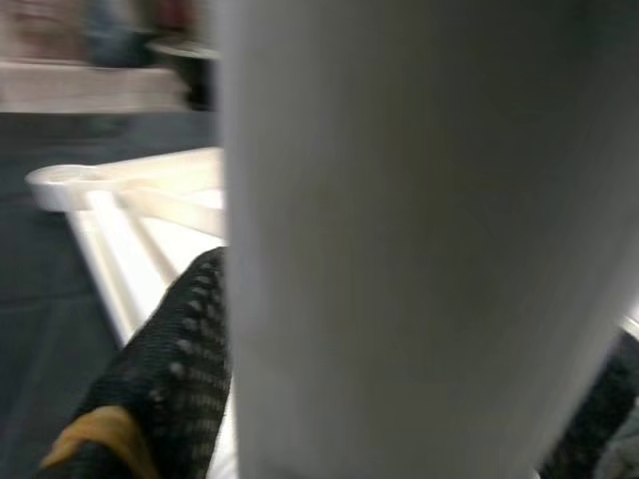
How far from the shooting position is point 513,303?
5.9 centimetres

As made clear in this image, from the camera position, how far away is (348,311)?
64mm

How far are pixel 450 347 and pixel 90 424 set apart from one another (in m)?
0.053

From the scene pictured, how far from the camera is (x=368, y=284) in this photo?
62 mm

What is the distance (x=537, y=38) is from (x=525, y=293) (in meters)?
0.034

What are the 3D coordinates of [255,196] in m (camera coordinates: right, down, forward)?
(-0.011, -0.006, 0.063)

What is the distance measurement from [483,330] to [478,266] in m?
0.011

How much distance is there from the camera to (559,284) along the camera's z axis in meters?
0.061

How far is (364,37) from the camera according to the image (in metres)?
0.047

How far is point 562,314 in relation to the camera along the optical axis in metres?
0.064

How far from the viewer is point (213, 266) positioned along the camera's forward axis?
83 millimetres

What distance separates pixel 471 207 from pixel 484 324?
0.062 feet

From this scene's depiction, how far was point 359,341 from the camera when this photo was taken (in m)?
0.065

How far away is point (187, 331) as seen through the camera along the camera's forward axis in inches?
2.59

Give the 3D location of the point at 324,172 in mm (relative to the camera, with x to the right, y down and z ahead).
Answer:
(0, -9, 58)

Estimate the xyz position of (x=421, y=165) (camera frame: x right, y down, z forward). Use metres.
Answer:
(0.013, -0.010, 0.053)

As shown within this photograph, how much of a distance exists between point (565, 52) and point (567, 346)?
0.047 metres

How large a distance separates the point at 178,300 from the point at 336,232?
0.032 m
